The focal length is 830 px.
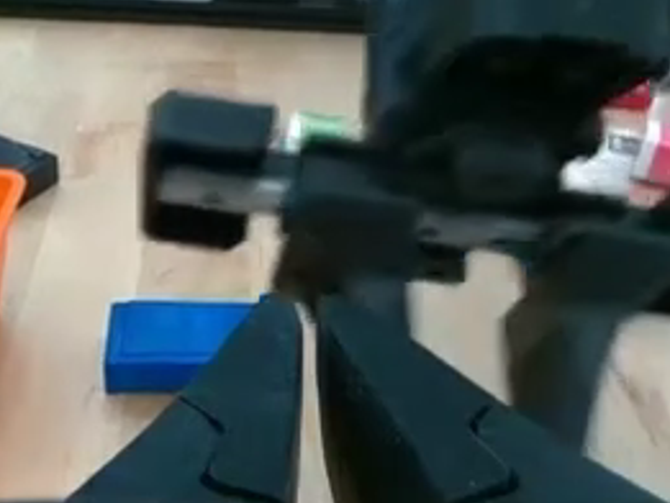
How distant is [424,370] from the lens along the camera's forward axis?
0.085 m

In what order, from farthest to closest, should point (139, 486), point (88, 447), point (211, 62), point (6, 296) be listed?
point (211, 62)
point (6, 296)
point (88, 447)
point (139, 486)

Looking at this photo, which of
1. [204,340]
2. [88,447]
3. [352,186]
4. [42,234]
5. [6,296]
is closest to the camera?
[352,186]

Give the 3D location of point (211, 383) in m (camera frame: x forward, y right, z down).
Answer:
(0.079, -0.012, 0.012)

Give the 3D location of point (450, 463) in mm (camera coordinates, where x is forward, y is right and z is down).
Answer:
(68, 9, 16)

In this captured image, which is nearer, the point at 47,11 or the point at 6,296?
the point at 6,296

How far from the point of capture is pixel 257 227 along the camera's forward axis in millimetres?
391

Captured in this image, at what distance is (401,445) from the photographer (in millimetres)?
72

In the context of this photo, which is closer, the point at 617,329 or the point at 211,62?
the point at 617,329

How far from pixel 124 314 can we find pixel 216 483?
0.252 metres

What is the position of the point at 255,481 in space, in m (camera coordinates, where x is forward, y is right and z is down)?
(0.063, -0.006, 0.017)

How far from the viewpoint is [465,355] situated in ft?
1.108

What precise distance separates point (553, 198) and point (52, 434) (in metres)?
0.175

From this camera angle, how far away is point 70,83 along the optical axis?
1.631 feet

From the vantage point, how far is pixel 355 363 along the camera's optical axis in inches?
3.43

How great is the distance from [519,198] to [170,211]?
0.097 meters

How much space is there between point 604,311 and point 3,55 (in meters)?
0.443

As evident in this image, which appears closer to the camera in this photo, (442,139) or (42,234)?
(442,139)

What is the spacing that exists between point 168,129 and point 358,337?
4.79 inches

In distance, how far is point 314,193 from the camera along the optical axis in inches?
7.85

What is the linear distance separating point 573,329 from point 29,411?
18.0 centimetres

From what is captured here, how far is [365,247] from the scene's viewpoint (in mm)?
207

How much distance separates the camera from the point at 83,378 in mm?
297
